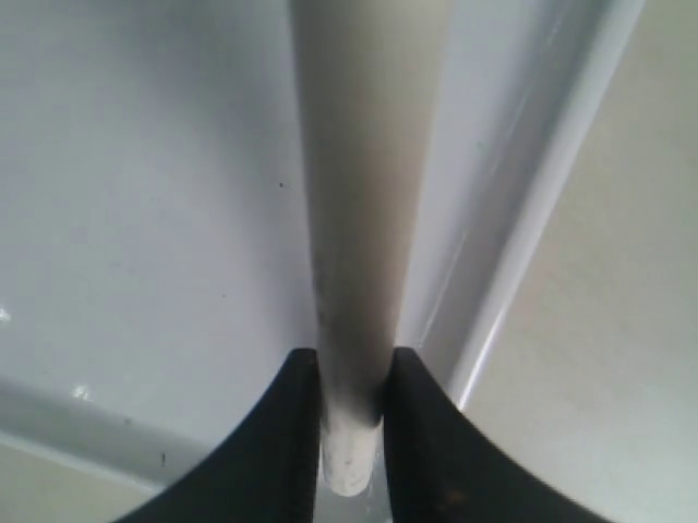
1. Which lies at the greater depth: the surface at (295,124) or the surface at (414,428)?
Between the surface at (295,124) and the surface at (414,428), the more distant from the lens is the surface at (295,124).
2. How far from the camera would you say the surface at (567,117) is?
The depth of the surface at (567,117) is 13.2 cm.
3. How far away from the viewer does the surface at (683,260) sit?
Looking through the camera, the surface at (683,260) is about 14.1 cm away.
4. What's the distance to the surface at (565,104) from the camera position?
Measured from the camera, the surface at (565,104) is 13.1 cm away.
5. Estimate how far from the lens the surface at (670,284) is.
The range from the camera to the surface at (670,284) is 14.4 cm.
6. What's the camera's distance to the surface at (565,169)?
From the lens, the surface at (565,169) is about 13.7 cm away.
